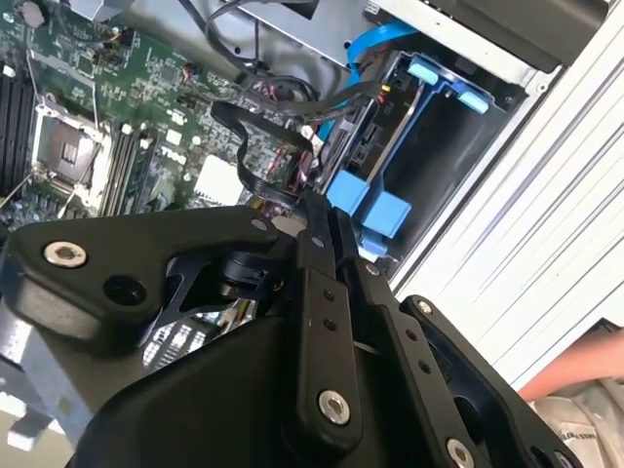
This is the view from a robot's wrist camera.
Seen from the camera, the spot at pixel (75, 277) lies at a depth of 0.067 m.
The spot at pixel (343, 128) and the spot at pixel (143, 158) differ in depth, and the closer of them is the spot at pixel (343, 128).
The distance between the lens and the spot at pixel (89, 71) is 0.364 m.
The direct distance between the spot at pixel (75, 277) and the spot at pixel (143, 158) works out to 0.347 m.
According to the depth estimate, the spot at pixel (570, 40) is 0.180 m from the camera.
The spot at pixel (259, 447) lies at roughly 0.061 m from the camera.
